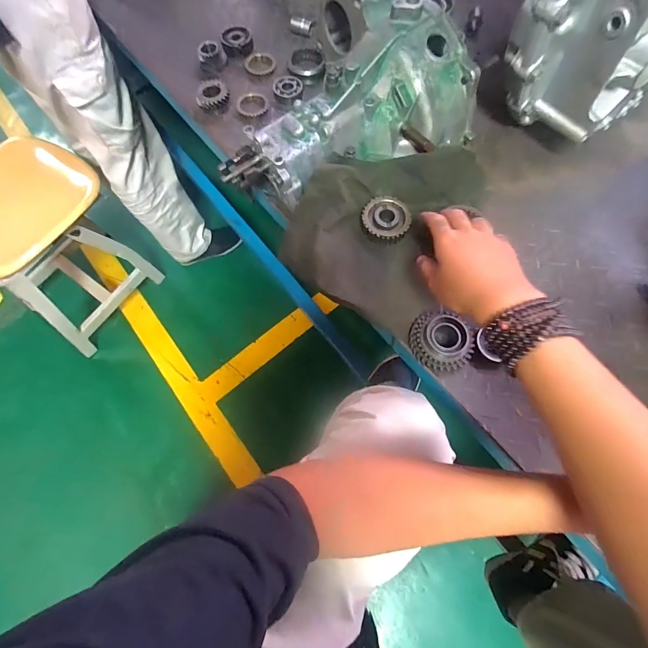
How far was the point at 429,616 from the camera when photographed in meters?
0.90

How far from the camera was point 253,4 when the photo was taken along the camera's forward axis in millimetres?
705

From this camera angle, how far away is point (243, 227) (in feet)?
3.52

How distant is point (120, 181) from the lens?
3.012ft

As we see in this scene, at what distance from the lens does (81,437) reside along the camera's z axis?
1.14 m

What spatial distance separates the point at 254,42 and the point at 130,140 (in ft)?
1.33

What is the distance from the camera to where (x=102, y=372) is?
3.990 feet

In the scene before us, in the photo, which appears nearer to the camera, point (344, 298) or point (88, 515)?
point (344, 298)

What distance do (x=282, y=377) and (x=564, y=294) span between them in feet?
2.92

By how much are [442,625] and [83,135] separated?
1.51 m

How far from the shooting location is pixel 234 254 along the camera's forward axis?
127.0 centimetres

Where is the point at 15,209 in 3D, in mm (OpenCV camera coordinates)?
(-947, -353, 1064)

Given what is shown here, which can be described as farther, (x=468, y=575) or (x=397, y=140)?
(x=468, y=575)

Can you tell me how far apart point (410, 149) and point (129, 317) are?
1111mm

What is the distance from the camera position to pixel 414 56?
45.1cm

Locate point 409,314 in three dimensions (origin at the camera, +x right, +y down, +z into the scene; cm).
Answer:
(11.9, -1.3, 48.5)

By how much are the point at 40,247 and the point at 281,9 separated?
2.497 feet

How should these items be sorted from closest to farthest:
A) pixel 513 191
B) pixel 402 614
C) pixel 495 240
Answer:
pixel 495 240 < pixel 513 191 < pixel 402 614

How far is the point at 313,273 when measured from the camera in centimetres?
48.2

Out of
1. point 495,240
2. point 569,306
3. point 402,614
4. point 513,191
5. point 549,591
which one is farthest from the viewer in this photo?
point 402,614

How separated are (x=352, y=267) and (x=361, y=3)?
1.115 ft

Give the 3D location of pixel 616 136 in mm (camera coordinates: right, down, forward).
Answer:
(470, -301, 556)

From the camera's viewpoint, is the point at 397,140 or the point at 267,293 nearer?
the point at 397,140
